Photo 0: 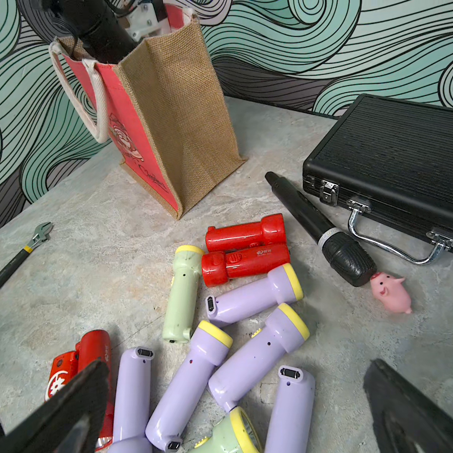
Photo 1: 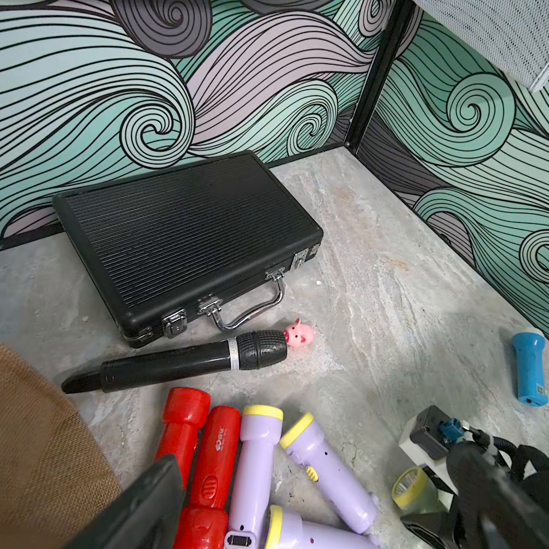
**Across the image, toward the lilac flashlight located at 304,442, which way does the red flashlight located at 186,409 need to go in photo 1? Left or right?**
right

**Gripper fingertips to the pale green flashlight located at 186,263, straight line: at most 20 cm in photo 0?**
no

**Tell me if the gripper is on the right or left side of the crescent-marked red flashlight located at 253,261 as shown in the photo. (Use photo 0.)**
left

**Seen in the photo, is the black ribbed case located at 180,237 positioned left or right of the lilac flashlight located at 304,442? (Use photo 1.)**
left

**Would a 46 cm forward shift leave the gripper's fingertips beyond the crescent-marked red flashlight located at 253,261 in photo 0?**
yes

